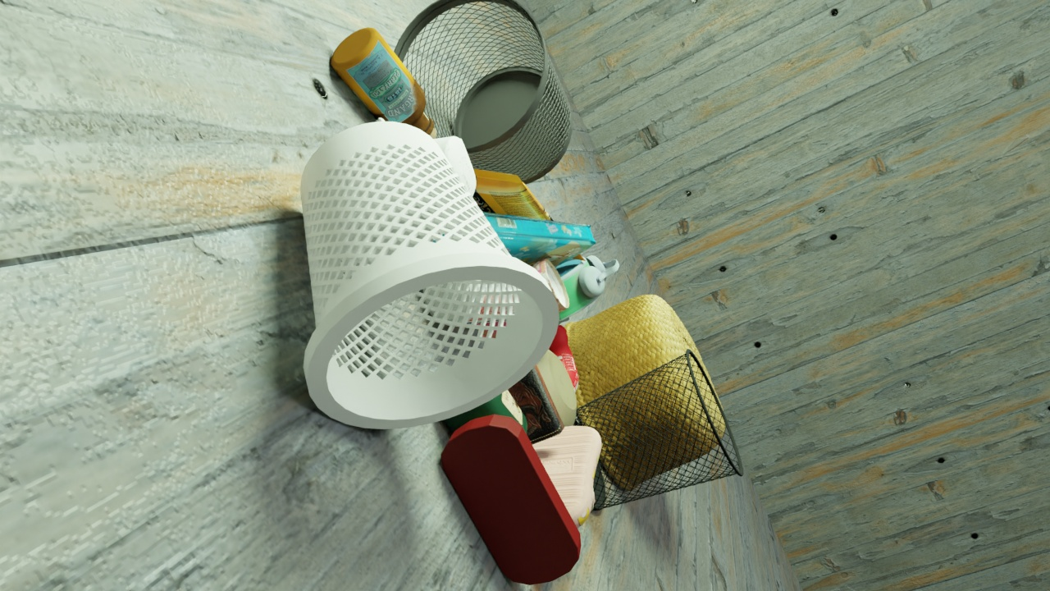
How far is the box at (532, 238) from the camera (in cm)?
95.2
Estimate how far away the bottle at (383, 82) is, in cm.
91.7
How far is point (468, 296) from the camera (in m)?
0.825
